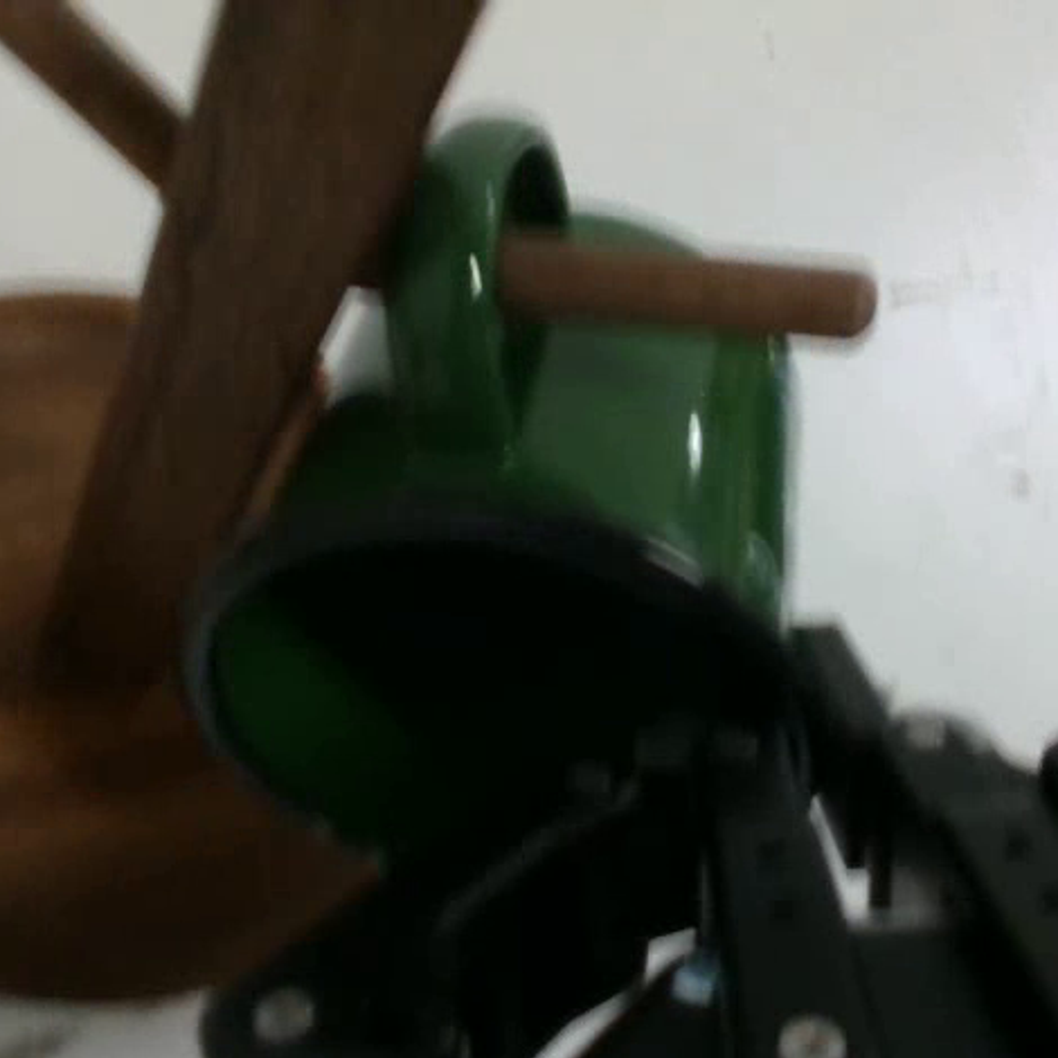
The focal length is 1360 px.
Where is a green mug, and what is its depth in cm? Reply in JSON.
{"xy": [516, 624], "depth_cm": 21.6}
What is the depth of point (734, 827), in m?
0.124
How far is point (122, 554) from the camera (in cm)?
22.0
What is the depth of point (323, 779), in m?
0.205
